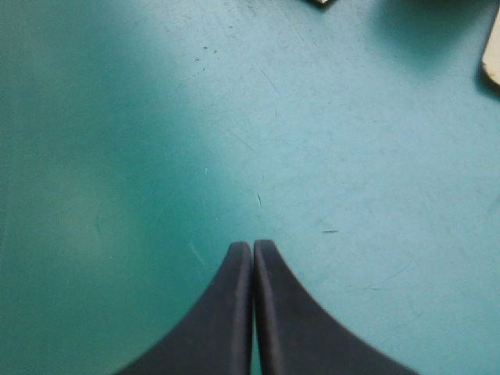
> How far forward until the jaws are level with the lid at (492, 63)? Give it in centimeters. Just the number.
18.8
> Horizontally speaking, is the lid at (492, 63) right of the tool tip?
yep
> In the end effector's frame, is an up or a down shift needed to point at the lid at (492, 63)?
up
